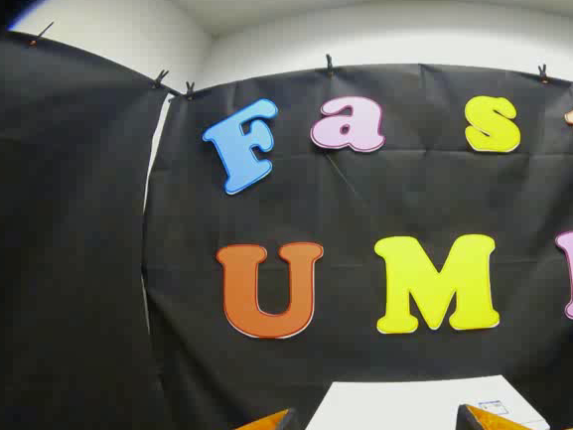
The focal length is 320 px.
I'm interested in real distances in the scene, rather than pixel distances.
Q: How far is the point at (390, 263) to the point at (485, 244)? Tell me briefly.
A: 10.7 inches
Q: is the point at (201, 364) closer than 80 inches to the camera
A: Yes
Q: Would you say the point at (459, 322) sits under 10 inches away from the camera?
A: No
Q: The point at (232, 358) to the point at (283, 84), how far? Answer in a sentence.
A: The distance is about 39.7 inches.
